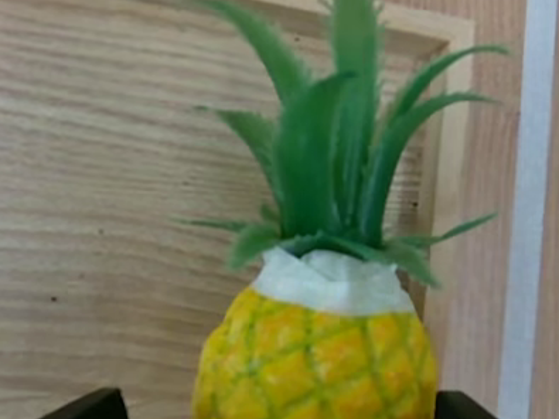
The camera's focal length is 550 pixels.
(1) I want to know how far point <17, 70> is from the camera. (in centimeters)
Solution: Approximately 16.7 cm.
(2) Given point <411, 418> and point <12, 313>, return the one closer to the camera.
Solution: Point <411, 418>.
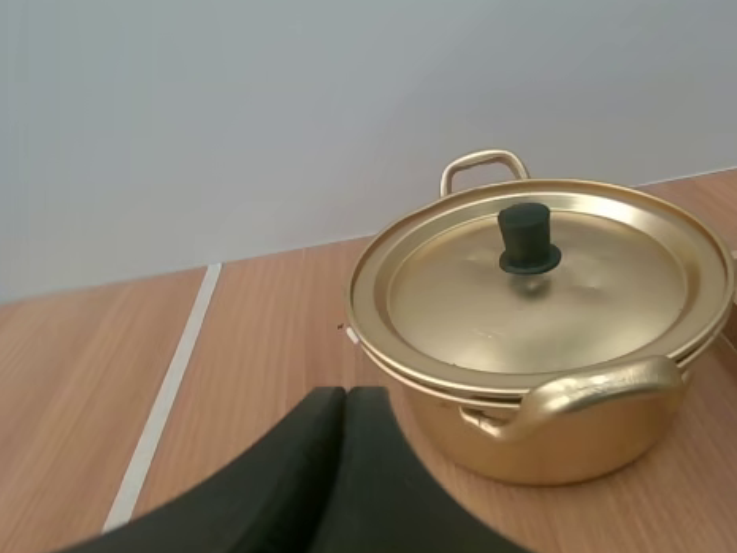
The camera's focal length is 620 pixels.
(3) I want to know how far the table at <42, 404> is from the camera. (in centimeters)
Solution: Approximately 39.1 cm.
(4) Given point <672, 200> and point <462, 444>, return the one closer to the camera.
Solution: Point <462, 444>.
